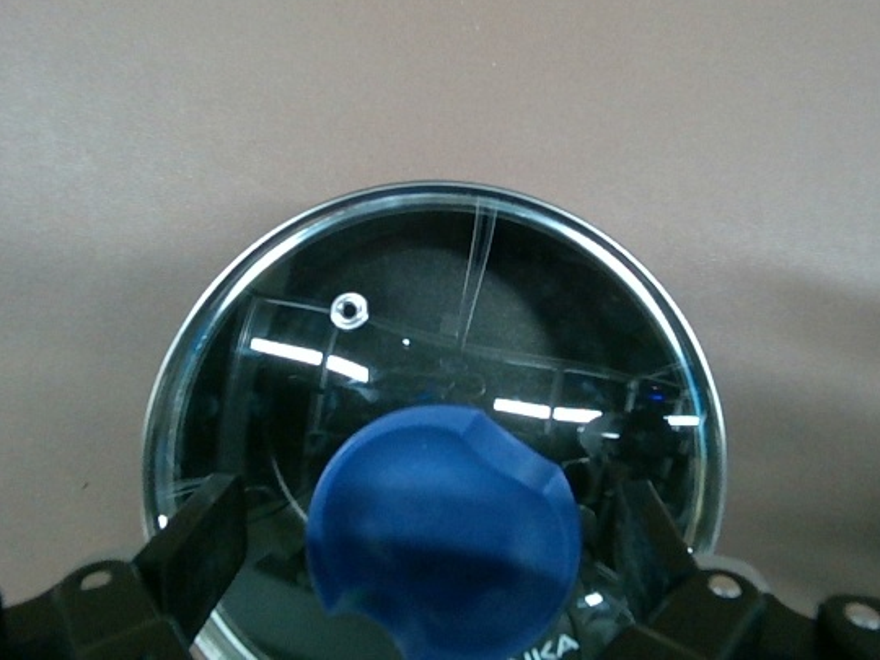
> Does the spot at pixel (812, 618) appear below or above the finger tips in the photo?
Below
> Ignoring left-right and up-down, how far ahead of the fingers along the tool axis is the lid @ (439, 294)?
Roughly 4.2 cm
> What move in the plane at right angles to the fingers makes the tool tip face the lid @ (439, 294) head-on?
Right 0.0 cm / up 5.3 cm
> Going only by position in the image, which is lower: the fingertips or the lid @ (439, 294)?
The fingertips
